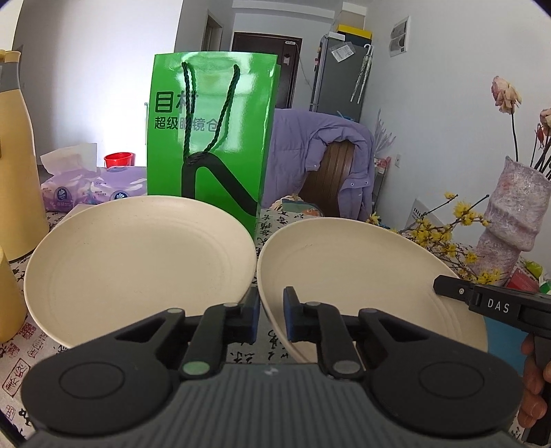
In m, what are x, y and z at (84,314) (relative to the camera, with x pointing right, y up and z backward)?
(-0.139, -0.063, -0.146)

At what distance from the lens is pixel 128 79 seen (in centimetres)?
200.1

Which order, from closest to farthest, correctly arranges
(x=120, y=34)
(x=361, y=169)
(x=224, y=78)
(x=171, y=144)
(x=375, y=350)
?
1. (x=375, y=350)
2. (x=224, y=78)
3. (x=171, y=144)
4. (x=361, y=169)
5. (x=120, y=34)

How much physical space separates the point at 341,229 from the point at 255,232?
0.157m

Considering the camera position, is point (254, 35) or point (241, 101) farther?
point (254, 35)

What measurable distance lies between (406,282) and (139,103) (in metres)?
2.764

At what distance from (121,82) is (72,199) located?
2514 millimetres

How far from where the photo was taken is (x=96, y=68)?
6.225 feet

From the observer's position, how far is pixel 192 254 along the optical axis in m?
0.225

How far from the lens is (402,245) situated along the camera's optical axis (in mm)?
237

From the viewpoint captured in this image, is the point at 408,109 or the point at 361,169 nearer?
the point at 361,169

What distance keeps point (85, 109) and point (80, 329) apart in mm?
3164

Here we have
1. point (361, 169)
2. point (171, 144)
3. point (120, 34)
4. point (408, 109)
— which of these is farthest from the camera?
point (120, 34)

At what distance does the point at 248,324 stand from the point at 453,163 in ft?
4.338

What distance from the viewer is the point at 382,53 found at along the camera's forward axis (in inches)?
74.47

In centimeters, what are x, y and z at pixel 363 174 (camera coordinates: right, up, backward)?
(34.2, 20.7, -91.4)

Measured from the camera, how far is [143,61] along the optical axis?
1918 mm

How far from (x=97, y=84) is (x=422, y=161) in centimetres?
312.6

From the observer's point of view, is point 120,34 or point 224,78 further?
point 120,34

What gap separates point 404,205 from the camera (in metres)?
1.477

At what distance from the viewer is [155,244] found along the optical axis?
0.228 m

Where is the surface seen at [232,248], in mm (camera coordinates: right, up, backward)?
(-34, -16, -219)

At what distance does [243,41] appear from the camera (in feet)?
11.863
